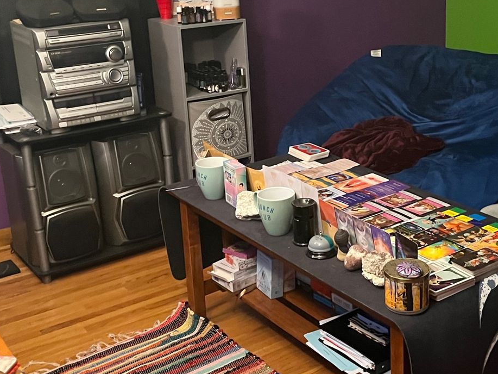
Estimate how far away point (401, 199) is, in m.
2.317
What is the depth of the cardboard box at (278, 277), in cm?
257.2
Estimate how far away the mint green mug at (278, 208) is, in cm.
227.1
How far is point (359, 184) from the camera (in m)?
2.398
